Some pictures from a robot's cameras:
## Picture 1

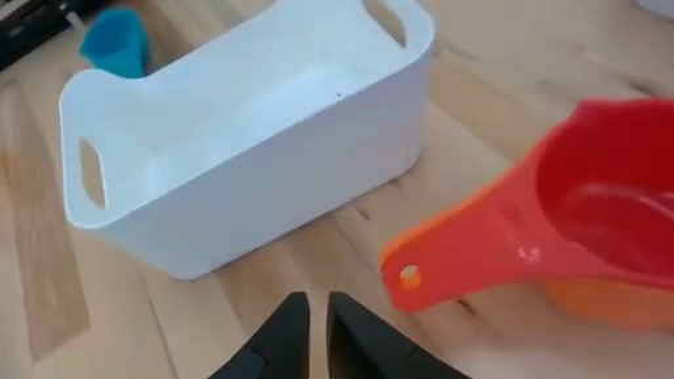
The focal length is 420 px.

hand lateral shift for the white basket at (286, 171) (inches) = 0.3 left
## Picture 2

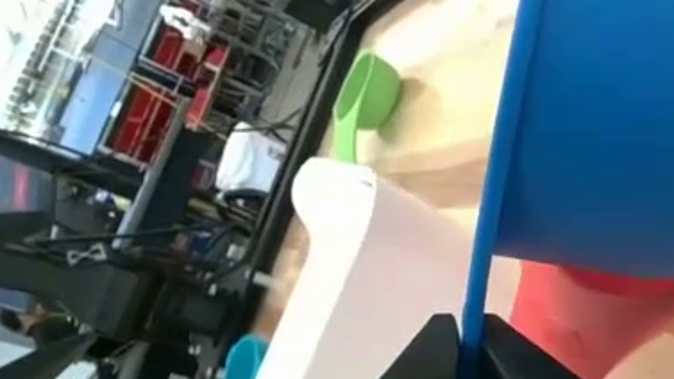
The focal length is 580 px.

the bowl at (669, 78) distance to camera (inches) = 3.1
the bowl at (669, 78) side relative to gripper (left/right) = right
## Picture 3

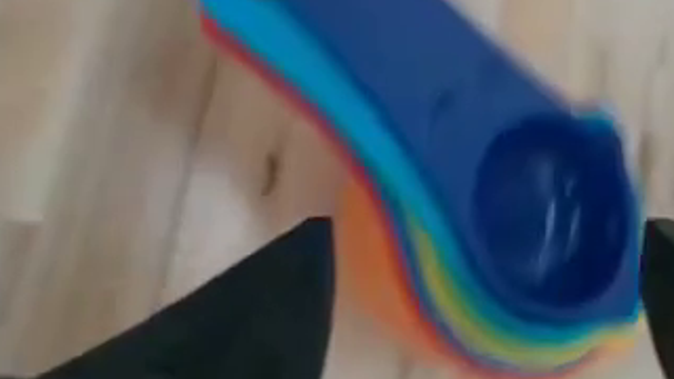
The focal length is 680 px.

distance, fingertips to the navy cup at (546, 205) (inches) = 2.8
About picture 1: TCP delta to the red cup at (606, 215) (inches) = 5.4 right, 0.0 up, 3.3 forward
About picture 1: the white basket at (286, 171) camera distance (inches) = 8.1
